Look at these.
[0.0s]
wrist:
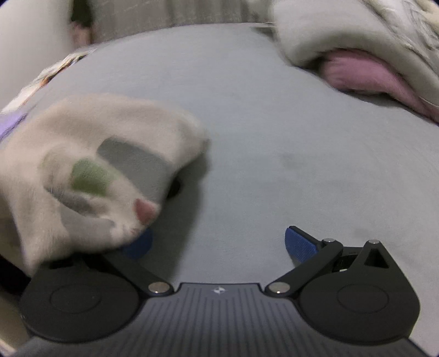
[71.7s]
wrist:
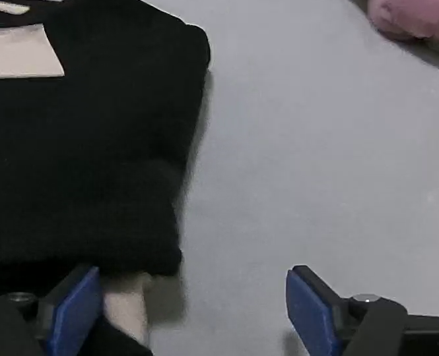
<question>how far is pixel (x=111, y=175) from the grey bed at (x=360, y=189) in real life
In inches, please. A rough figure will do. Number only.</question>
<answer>5</answer>
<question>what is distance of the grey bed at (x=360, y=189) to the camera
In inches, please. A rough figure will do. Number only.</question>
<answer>9</answer>
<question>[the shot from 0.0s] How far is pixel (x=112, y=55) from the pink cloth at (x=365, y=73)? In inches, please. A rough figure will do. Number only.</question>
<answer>33</answer>
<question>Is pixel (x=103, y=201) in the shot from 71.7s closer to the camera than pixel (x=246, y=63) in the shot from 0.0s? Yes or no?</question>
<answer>yes</answer>
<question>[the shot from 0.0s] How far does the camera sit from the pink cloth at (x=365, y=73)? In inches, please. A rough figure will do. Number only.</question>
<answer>11</answer>
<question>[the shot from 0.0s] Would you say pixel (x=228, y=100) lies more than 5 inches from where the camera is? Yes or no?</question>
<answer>yes</answer>
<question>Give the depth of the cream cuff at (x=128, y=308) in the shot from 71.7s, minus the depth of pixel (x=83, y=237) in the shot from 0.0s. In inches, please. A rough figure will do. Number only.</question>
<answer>4</answer>
